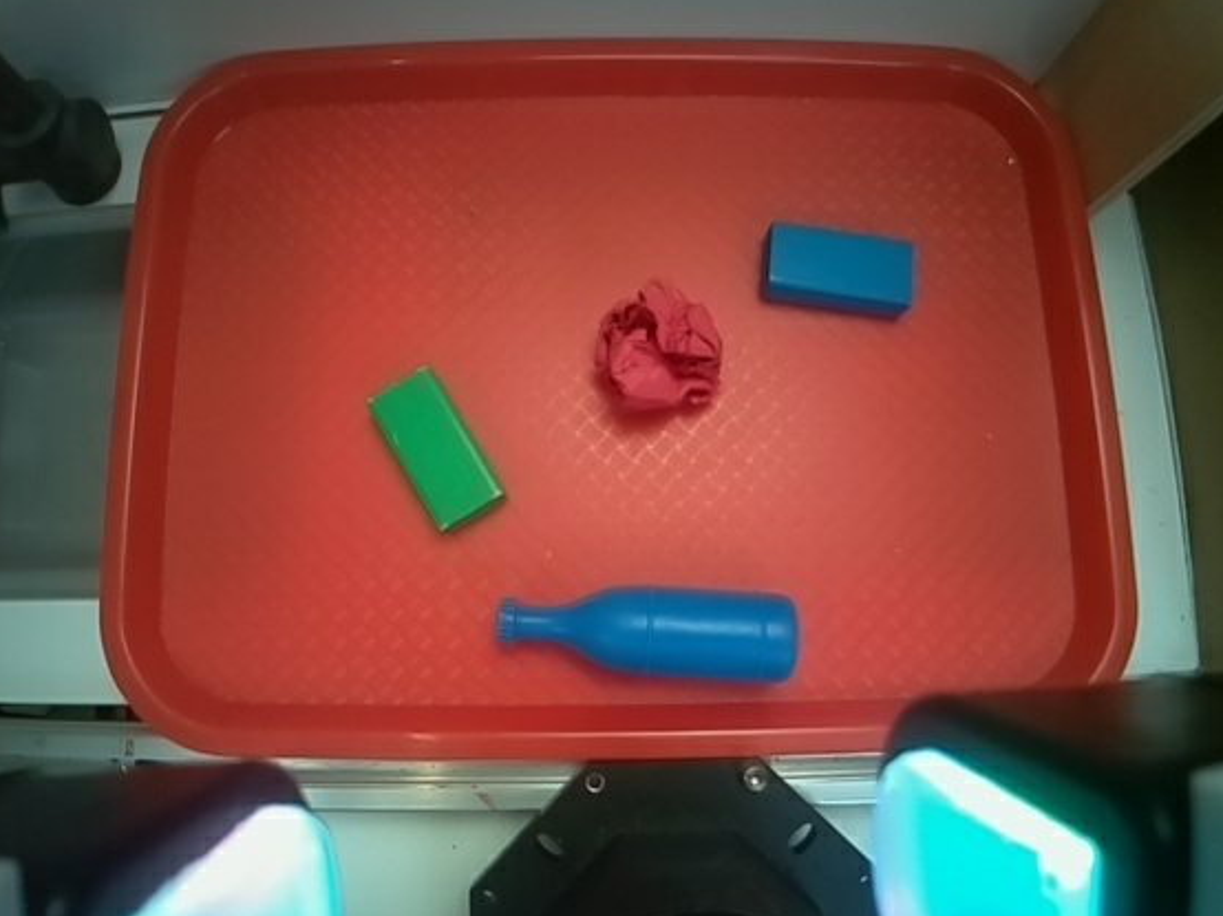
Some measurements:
Q1. How wide is the red tray @ (605, 91) from the gripper's point of view? I need it in centimeters. Answer in JSON.
A1. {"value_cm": 39.6}

Q2. How much does the blue bottle @ (661, 632) measure along its longest side? I need it in centimeters. Answer in JSON.
A2. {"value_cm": 11.0}

Q3. Estimate the blue bottle @ (661, 632)'s real width, not how big it looks in the image. I need it in centimeters. Answer in JSON.
A3. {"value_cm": 3.2}

Q4. Find the true width of the blue block @ (842, 268). I need it in centimeters. Answer in JSON.
A4. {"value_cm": 3.2}

Q5. What is the real-world size of the blue block @ (842, 268) at its longest? I need it in centimeters. Answer in JSON.
A5. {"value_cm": 6.3}

Q6. Not the length, the width: how wide is the green block @ (438, 446)? I need it in centimeters. Answer in JSON.
A6. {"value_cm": 2.9}

